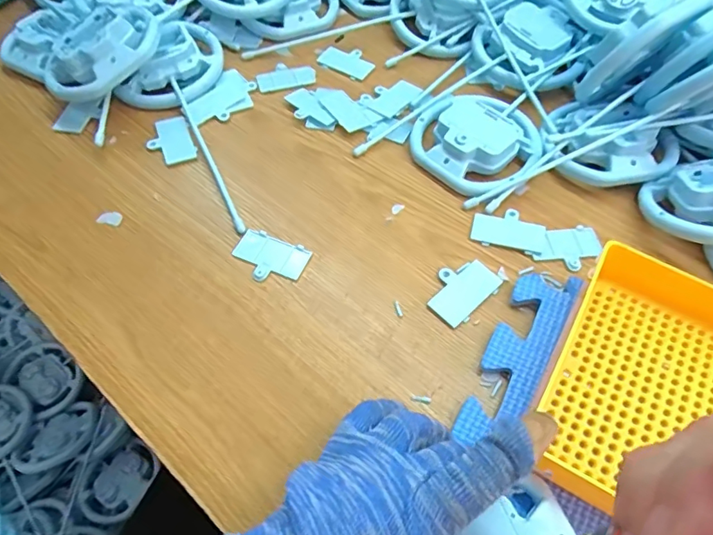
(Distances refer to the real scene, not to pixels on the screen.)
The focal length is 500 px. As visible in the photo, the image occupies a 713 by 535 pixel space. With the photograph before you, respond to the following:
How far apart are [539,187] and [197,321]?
0.921 feet

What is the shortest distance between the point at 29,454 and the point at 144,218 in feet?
1.396

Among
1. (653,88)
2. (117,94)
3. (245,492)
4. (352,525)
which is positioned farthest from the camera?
(117,94)

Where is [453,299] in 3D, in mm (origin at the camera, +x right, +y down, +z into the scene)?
(66, 22, 339)

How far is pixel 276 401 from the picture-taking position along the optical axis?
299 mm

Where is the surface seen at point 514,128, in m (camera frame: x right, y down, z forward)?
(0.128, -0.113, 0.405)

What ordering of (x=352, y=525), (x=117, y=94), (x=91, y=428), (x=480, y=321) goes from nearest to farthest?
1. (x=352, y=525)
2. (x=480, y=321)
3. (x=117, y=94)
4. (x=91, y=428)

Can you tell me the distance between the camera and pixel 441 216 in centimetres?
38.6

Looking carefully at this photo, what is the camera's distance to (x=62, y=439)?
61.9 centimetres

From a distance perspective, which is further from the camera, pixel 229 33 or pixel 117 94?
pixel 229 33

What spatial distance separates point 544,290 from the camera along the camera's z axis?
33.7 centimetres

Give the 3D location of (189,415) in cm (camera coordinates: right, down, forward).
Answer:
(-10.0, 8.8, 29.6)

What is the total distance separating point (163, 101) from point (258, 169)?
13.0 cm

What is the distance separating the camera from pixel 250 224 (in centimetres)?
37.4

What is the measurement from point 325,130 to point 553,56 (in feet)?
0.718

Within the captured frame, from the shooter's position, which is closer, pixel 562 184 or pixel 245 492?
pixel 245 492

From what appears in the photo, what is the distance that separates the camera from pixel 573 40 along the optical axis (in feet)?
1.519

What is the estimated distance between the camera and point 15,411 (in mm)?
641

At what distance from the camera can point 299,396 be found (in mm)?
300

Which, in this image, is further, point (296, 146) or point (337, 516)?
point (296, 146)

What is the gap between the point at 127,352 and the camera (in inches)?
12.61

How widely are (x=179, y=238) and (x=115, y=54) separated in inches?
7.01

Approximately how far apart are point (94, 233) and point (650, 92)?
441mm
